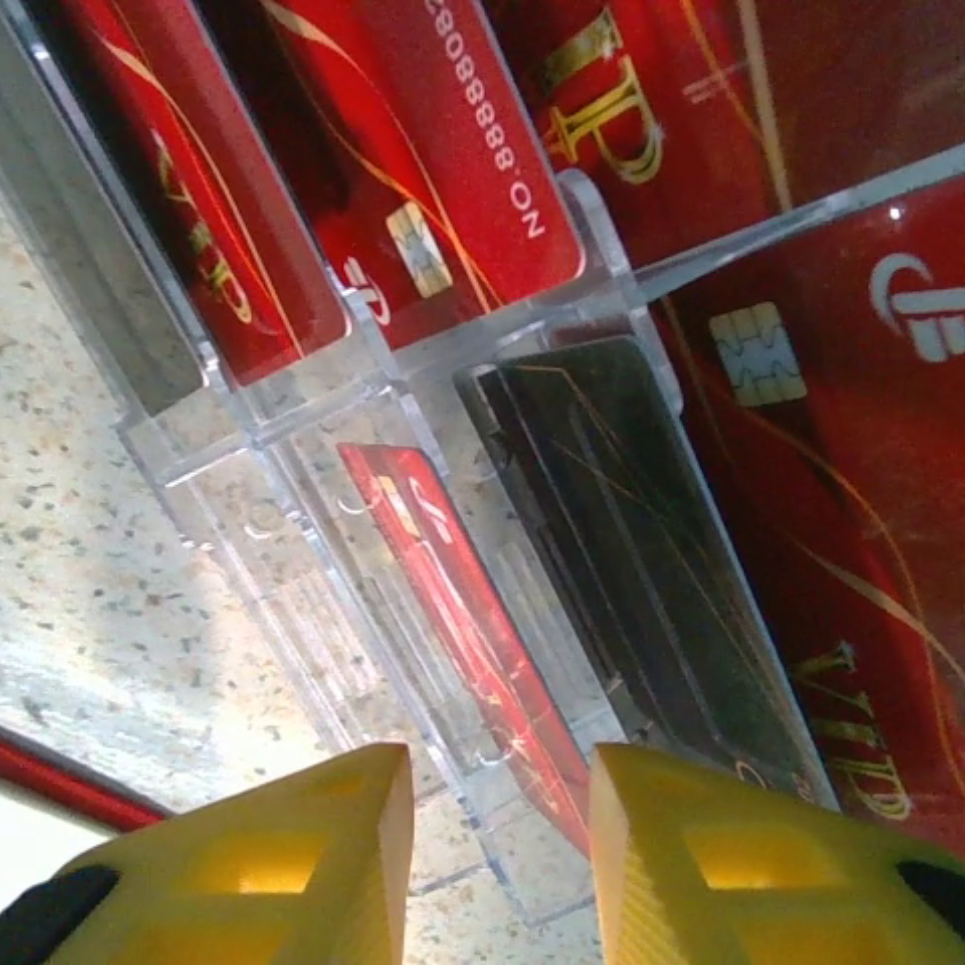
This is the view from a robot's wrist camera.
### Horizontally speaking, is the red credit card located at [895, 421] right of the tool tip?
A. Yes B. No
A.

